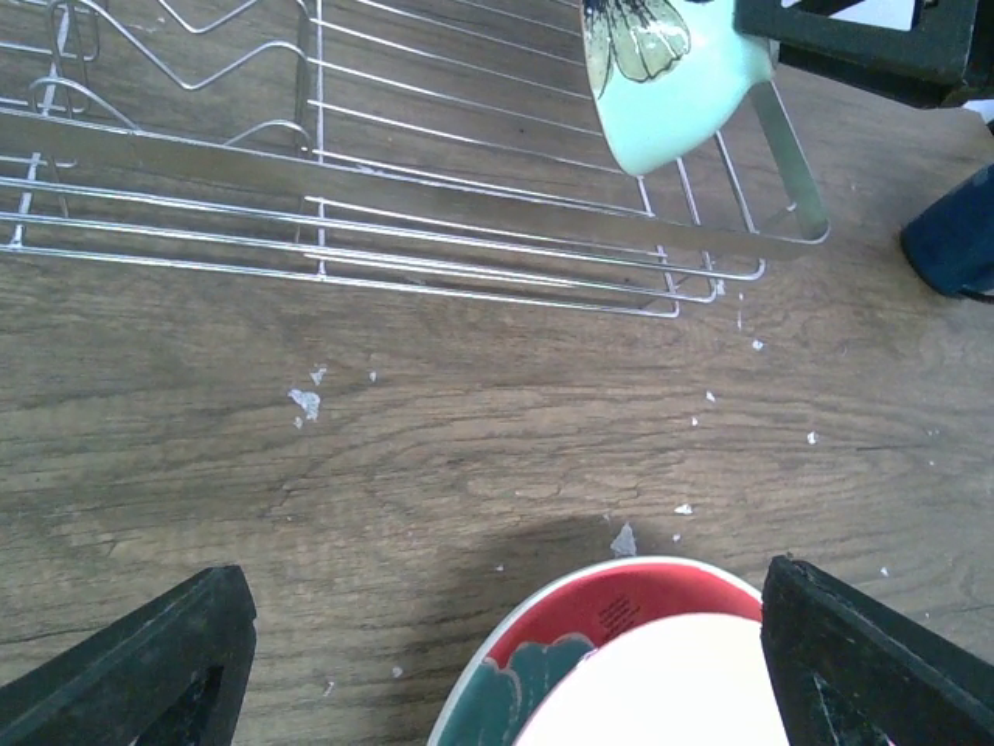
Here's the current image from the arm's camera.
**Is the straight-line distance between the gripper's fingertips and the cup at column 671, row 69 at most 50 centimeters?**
yep

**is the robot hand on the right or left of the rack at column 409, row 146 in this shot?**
right

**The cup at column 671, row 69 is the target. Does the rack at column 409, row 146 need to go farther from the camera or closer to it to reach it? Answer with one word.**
closer

